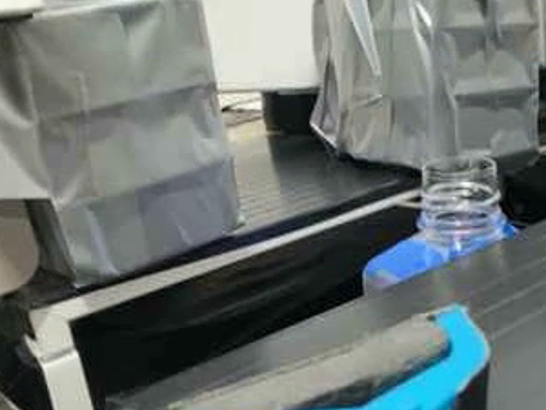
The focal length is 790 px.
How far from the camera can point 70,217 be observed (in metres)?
0.334

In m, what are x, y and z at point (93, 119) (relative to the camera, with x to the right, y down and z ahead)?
(-0.072, -0.035, 0.336)

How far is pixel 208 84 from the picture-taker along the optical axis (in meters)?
0.364

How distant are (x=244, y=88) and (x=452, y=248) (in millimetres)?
382

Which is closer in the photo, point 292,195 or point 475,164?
point 475,164

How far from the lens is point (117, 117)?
13.44 inches

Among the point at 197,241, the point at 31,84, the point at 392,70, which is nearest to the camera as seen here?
the point at 31,84

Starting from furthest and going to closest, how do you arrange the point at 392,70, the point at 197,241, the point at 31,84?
1. the point at 392,70
2. the point at 197,241
3. the point at 31,84

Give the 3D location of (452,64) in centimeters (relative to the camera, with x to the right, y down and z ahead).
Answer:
(9.8, -7.7, 42.8)

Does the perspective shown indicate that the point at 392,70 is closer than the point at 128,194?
No

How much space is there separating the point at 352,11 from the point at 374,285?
0.134 metres

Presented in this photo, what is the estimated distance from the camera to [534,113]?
461 millimetres

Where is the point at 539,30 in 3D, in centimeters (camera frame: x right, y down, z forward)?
(16.5, -10.9, 48.3)

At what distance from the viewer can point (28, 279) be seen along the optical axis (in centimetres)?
34.3

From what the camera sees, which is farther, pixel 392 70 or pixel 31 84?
pixel 392 70

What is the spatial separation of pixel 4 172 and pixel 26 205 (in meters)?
0.021

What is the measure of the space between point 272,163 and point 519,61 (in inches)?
7.52

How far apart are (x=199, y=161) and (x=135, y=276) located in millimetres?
58

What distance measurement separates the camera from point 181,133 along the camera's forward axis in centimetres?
35.7

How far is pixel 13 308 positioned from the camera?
34.8cm

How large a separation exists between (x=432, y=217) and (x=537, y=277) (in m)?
0.078

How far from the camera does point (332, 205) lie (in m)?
0.419

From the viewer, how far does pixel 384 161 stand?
46.9 cm
